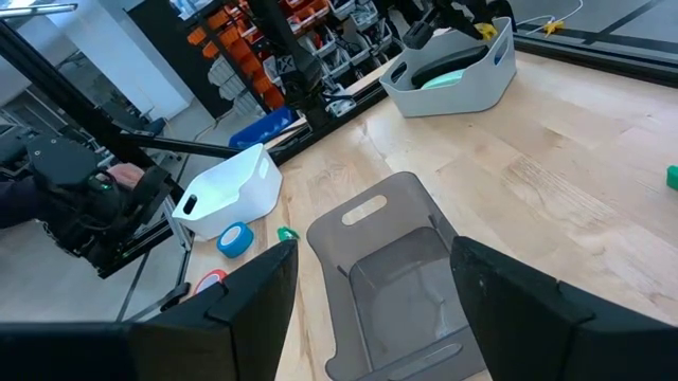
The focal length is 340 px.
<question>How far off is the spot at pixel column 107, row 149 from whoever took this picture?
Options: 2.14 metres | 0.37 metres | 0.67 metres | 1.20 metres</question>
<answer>0.67 metres</answer>
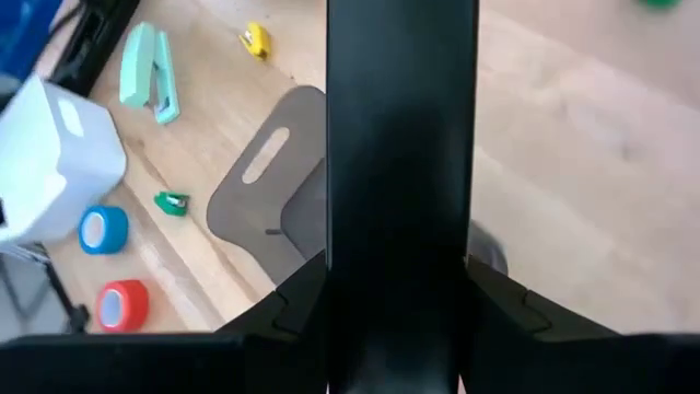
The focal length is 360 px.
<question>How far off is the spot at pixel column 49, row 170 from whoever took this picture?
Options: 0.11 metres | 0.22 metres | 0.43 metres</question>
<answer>0.43 metres</answer>
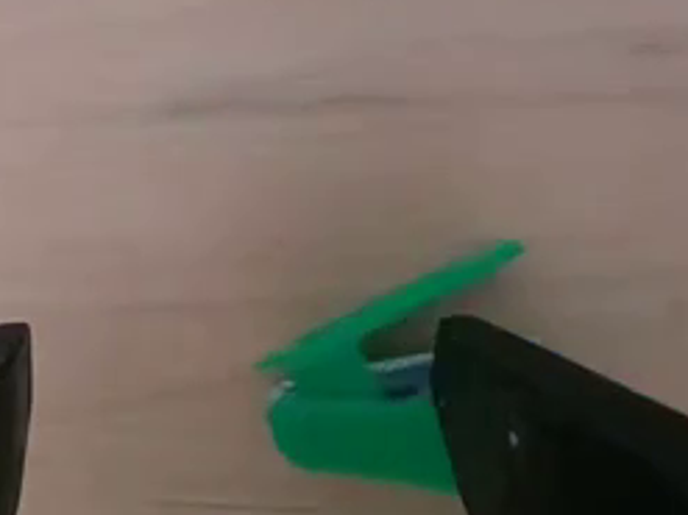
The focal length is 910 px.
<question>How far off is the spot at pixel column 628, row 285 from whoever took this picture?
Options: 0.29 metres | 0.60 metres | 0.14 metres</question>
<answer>0.14 metres</answer>
